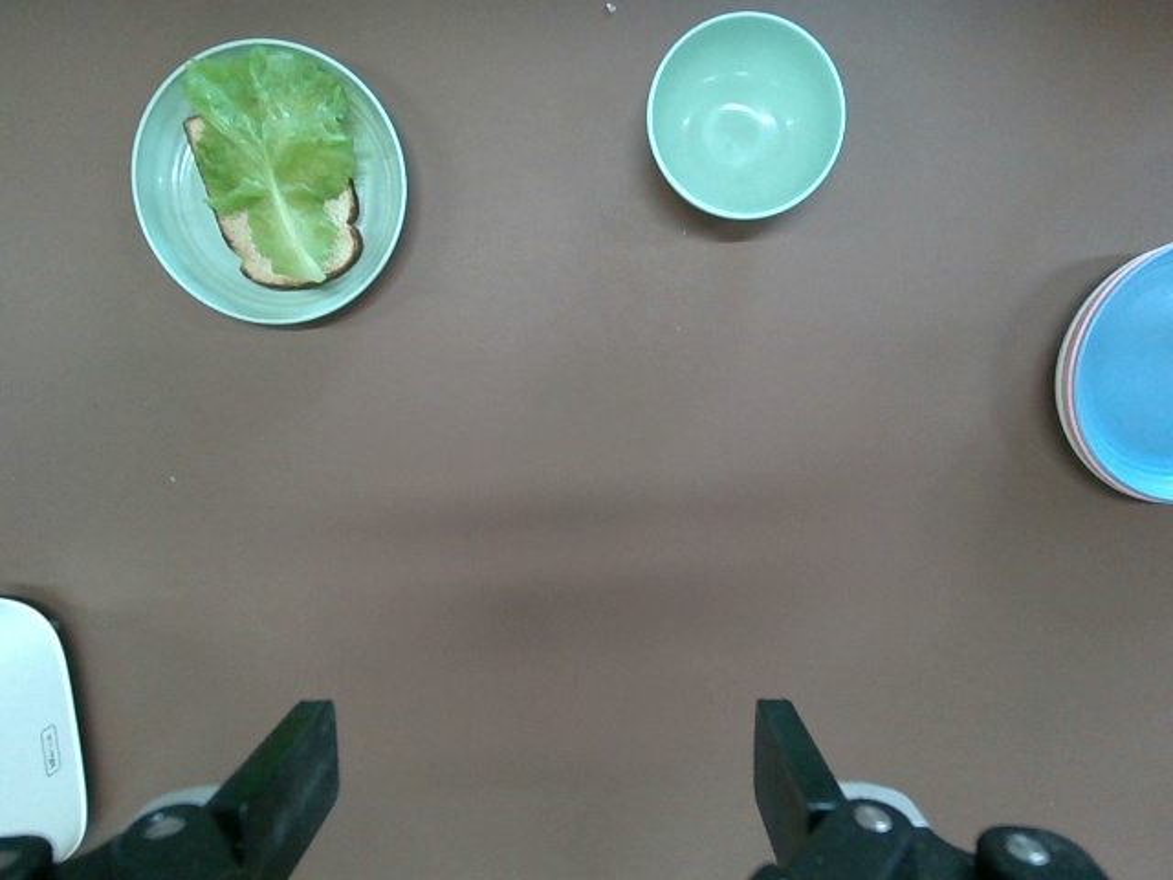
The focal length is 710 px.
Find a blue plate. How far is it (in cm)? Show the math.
Pixel: (1122, 395)
Edge pixels: (1122, 279), (1122, 483)
Span in the image = 483 - 279 = 204 px
True span ≈ 15.2 cm
Distance from the camera = focal length * true span / span in the image = 710 * 15.2 / 204 = 52.9 cm
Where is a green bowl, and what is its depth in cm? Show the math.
Pixel: (746, 105)
Edge pixels: (647, 115), (845, 115)
Span in the image = 845 - 647 = 198 px
True span ≈ 13.4 cm
Distance from the camera = focal length * true span / span in the image = 710 * 13.4 / 198 = 48.1 cm
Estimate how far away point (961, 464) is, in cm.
56.0
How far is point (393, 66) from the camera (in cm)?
52.4
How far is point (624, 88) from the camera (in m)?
0.53
